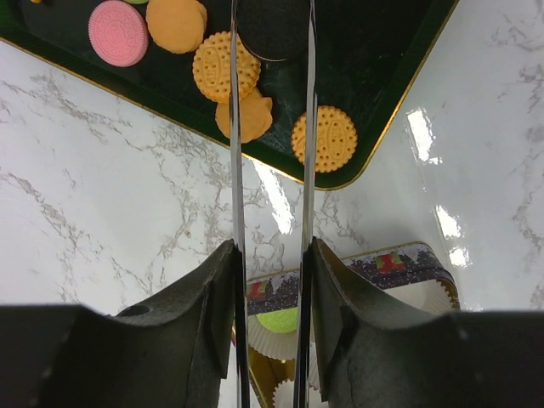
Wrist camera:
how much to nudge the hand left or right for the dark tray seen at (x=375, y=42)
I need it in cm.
My estimate is 6.9 centimeters right.
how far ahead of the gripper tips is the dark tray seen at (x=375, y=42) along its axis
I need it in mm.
Around 150 millimeters to go.
